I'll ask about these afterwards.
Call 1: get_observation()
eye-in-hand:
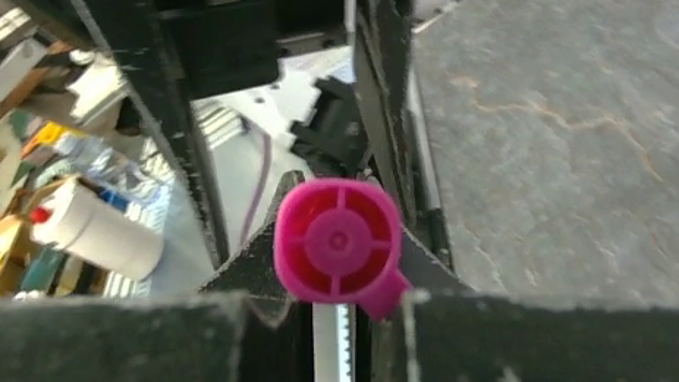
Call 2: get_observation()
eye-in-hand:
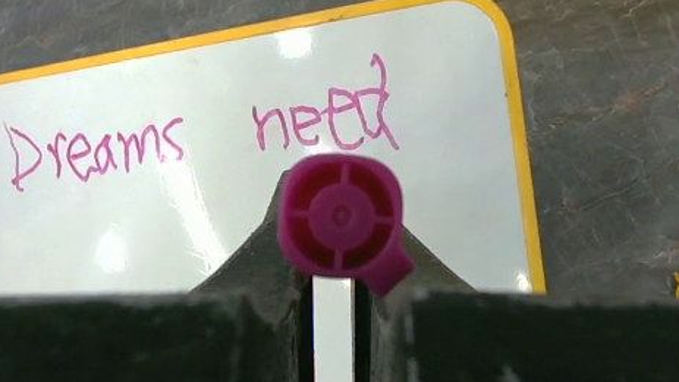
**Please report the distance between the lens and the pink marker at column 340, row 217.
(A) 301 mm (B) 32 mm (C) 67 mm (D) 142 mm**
(C)

